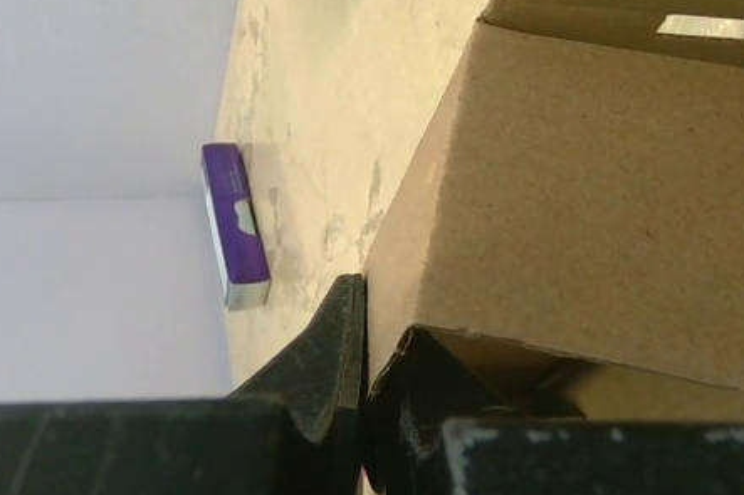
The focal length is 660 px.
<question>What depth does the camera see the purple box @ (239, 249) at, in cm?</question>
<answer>Looks like 64.9 centimeters.</answer>
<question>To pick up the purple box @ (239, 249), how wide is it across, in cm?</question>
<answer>Something like 4.1 centimeters.</answer>
